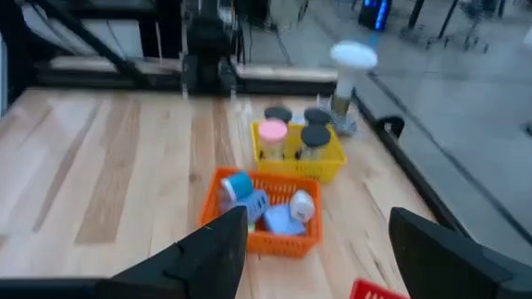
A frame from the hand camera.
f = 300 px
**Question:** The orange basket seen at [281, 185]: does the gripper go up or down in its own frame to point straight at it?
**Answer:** Shift down.

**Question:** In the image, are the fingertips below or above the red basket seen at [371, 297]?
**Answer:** In the image, the fingertips are above the red basket seen at [371, 297].

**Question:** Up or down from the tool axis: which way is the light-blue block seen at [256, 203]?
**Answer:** It's down.

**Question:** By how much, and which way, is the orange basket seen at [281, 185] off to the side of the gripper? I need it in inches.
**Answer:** 1.0 inches to the left, roughly.

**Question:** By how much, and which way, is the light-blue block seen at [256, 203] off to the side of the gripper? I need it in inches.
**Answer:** 2.3 inches to the left, roughly.

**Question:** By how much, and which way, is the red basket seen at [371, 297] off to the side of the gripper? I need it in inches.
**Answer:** 3.1 inches to the right, roughly.

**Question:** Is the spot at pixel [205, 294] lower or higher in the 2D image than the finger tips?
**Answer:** The spot at pixel [205, 294] is lower in the 2D image.

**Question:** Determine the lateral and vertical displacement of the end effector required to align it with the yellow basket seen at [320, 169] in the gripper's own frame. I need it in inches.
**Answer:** Move the gripper 1.5 inches to the right and 4.8 inches down.

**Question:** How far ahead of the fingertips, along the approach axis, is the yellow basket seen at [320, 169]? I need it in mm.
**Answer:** 372 millimeters more.

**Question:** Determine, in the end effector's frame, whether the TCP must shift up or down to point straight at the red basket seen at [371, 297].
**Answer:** In the gripper frame, the vertical direction toward the red basket seen at [371, 297] is down.

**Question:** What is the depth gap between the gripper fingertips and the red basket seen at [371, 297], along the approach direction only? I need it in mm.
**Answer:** Approx. 168 millimeters.

